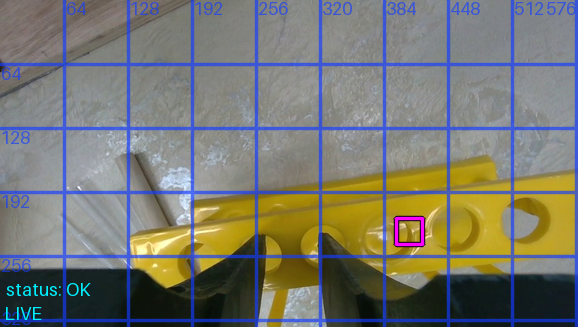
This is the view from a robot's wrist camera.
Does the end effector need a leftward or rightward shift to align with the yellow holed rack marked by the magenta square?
Pretty sure it's right.

